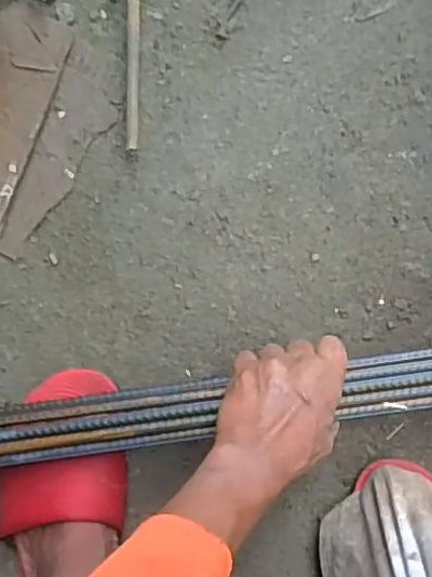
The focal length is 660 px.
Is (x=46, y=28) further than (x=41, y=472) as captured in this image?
Yes

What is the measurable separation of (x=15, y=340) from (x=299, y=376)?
27.3 cm

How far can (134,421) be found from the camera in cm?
53.0

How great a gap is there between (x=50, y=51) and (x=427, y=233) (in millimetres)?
370

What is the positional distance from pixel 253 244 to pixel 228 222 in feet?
0.098

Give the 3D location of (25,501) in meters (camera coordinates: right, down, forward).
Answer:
(-0.159, 0.179, 0.541)

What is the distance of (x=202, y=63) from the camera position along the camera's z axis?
2.083ft

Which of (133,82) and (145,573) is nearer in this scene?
(145,573)

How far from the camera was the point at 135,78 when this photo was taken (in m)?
0.609

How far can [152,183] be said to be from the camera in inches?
24.40

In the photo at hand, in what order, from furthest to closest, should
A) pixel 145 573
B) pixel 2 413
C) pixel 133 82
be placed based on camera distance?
1. pixel 133 82
2. pixel 2 413
3. pixel 145 573

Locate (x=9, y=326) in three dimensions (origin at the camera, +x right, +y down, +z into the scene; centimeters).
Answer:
(-18.8, 3.7, 61.6)

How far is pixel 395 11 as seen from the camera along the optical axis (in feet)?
2.093

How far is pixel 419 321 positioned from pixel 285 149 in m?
0.197

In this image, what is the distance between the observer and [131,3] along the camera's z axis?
0.610 m

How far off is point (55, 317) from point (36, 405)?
0.110 metres

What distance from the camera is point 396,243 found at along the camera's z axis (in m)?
0.614

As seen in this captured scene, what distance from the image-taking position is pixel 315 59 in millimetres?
634

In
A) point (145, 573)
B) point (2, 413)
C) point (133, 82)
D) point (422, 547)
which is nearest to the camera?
point (145, 573)

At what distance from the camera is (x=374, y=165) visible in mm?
621

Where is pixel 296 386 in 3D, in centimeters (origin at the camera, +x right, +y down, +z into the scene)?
(6.1, 7.5, 49.6)

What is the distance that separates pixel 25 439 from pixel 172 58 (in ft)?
1.176

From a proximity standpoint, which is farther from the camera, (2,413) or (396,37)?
(396,37)
